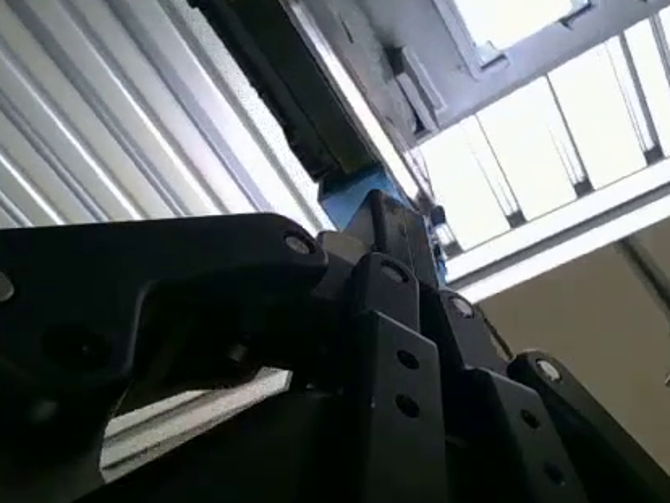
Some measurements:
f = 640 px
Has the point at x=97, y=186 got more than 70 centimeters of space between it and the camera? no
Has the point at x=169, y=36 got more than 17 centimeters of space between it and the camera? yes
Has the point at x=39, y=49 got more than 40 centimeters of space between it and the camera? no
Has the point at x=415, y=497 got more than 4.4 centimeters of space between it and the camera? yes
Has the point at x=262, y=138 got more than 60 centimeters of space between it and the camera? no
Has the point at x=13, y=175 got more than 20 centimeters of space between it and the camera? yes
